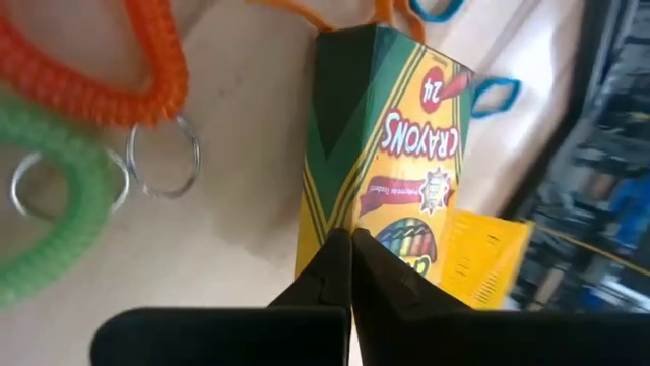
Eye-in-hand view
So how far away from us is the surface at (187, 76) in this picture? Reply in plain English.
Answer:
About 8.6 cm.
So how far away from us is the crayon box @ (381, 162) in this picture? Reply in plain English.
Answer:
About 10.6 cm.
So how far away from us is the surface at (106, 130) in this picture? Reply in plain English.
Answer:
About 8.1 cm.
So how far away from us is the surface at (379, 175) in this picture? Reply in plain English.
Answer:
About 10.7 cm.
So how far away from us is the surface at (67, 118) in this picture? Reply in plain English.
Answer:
About 7.5 cm.
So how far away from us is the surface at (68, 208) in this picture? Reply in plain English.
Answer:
About 8.2 cm.
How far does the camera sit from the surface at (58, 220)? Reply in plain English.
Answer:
8.2 cm from the camera.
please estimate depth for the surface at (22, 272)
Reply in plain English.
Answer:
Estimated at 8.1 cm.
